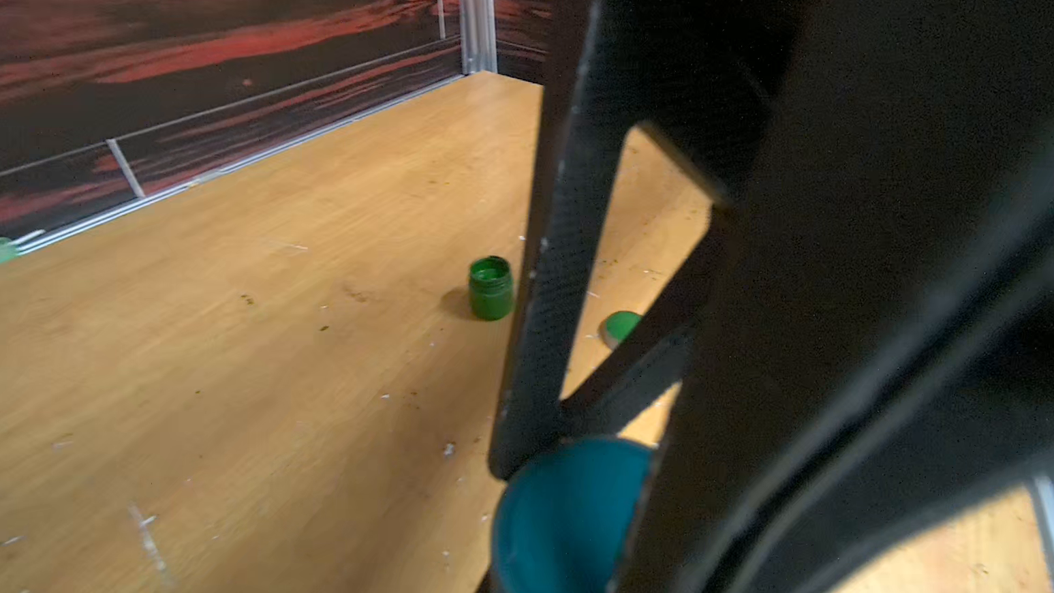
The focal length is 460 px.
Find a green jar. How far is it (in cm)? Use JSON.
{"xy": [490, 271], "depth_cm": 33.5}
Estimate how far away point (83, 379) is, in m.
0.279
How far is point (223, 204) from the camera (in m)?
0.422
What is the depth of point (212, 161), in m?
0.483
